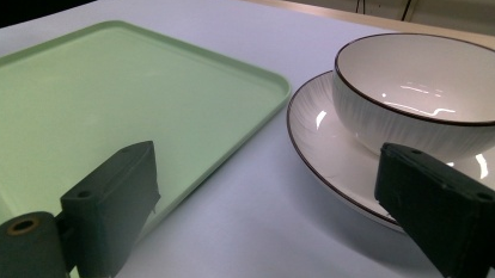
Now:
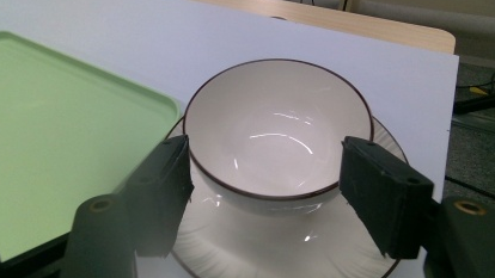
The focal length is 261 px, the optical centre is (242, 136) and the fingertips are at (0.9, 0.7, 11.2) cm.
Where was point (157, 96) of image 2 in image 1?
[263, 73]
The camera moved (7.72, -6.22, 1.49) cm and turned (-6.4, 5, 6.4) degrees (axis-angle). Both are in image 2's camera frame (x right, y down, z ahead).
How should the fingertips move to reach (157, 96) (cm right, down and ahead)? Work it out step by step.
Match in image 1: (263, 73)
Lens distortion: small
Without the rotation = (263, 73) rotated by (6.4, -5, -6.4) degrees = (231, 41)
Parallax in x = 231 − 157 = 74 px
Pixels from centre = 231 − 242 = -11 px
Depth = (focal length × move right − pixels from centre × move ahead) ÷ parallax = (261 × 7.72 − (-11) × 1.49) ÷ 74 = (2014.92 − (-16.39)) ÷ 74 = 2031.31 ÷ 74 = 27.5 cm
Right of the camera = (x − centre x) × depth ÷ focal length = (157 − 242) × 27.5 ÷ 261 = -9.0 cm
Down from the camera = (y − centre y) × depth ÷ focal length = (96 − 136) × 27.5 ÷ 261 = -4.2 cm
From the fingertips = (right, down, depth) − fingertips = (-9.0, -4.2, 27.5) − (0.9, 0.7, 11.2) = (-9.9, -4.9, 16.3) cm
Between the fingers? no
